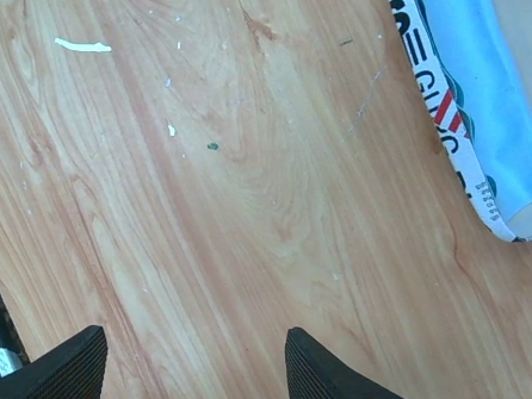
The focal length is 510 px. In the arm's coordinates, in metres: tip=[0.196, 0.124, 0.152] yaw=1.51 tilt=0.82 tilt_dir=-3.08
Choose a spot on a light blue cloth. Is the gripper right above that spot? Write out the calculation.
Light blue cloth: pixel (511, 148)
Where the gripper would land: (237, 295)
Offset right in the image ≈ 0.134 m
Offset up in the image ≈ 0.074 m
Image right, in the arm's axes = (cos(yaw), sin(yaw)) = (cos(1.51), sin(1.51)) = (0.061, 0.998)
Image up, in the arm's axes = (-sin(yaw), cos(yaw)) = (-0.998, 0.061)
Move = offset right · image right + offset up · image up = 0.134 · (0.061, 0.998) + 0.074 · (-0.998, 0.061) = (-0.066, 0.138) m
Goal = tip + move = (0.196, 0.124) + (-0.066, 0.138) = (0.130, 0.262) m
Distance to move = √((-0.066)² + 0.138²) = 0.153 m
Lined up (within 0.02 m)? 0.153 ≥ 0.02, so no
